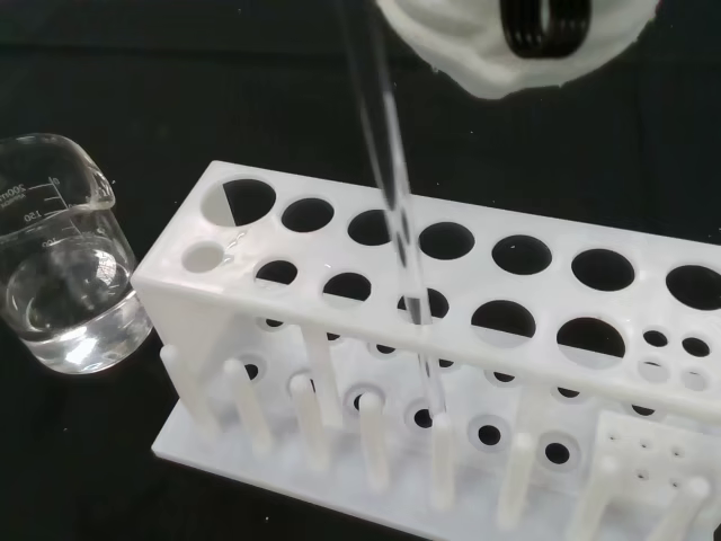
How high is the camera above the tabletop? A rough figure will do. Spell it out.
twenty-eight centimetres
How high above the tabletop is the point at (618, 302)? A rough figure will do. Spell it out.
nine centimetres
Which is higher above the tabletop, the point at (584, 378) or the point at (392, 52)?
the point at (584, 378)
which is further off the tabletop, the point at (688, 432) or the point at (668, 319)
the point at (668, 319)
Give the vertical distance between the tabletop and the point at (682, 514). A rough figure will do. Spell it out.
five centimetres
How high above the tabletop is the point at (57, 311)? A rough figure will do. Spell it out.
four centimetres
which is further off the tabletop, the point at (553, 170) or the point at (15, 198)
the point at (15, 198)
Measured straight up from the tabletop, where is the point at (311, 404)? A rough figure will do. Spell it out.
six centimetres
